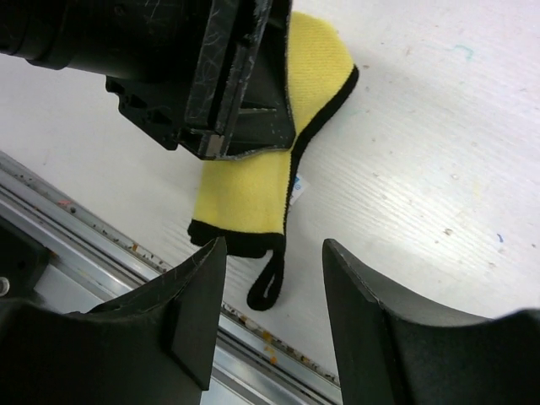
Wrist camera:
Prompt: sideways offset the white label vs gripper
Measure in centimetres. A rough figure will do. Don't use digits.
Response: Right: two centimetres.

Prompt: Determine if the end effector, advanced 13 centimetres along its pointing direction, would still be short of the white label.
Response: No.

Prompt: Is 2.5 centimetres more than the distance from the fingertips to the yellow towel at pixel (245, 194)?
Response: No.

